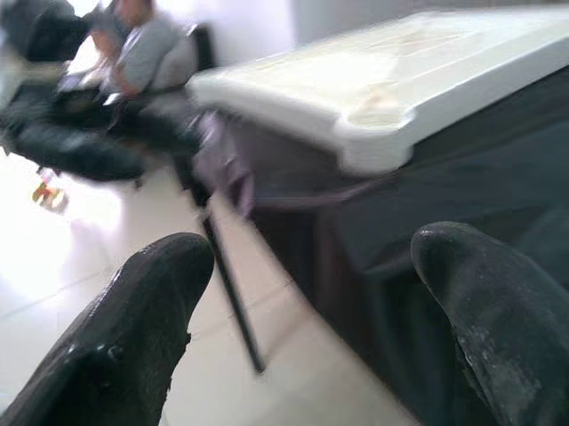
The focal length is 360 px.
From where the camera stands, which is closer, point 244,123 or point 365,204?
point 365,204

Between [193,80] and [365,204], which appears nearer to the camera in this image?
[365,204]

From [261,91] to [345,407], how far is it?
0.774 m

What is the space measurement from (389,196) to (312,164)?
93mm

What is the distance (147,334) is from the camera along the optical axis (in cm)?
6.6

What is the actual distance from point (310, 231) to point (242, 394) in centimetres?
81.9

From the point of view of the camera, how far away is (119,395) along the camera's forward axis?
0.060m

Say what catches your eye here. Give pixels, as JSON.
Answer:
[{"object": "person", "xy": [134, 53]}]

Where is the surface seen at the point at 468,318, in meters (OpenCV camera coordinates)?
(0.040, 0.024, 0.078)

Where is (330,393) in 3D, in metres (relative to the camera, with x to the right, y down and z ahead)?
(0.113, 0.455, 0.884)

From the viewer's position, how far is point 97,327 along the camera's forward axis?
60 millimetres

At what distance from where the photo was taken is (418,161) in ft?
0.892

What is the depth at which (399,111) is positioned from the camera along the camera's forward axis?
0.861 feet

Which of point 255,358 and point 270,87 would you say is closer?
point 270,87

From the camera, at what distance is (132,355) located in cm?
6.2

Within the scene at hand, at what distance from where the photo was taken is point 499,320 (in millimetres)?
69

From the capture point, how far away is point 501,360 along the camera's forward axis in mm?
68

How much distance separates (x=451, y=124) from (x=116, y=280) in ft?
0.978
